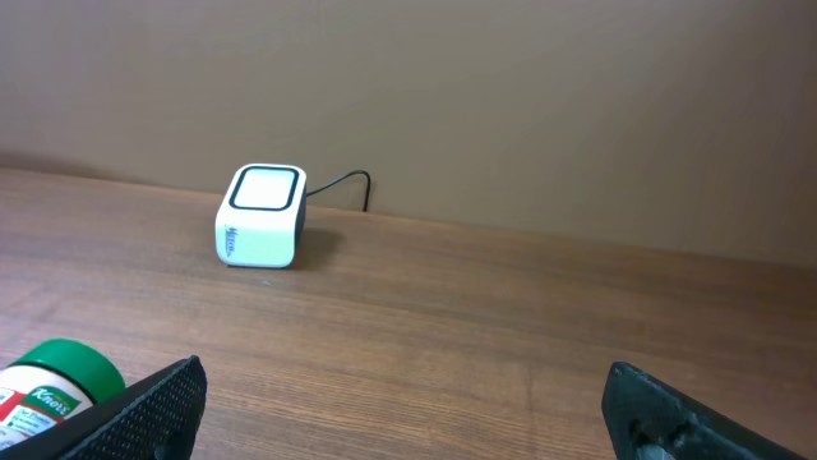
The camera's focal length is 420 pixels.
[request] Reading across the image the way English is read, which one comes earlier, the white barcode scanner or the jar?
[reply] The jar
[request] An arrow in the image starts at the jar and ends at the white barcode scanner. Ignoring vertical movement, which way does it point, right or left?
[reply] Right
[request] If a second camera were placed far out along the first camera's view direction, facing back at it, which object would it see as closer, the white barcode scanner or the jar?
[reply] The white barcode scanner
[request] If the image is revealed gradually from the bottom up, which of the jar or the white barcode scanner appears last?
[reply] The white barcode scanner
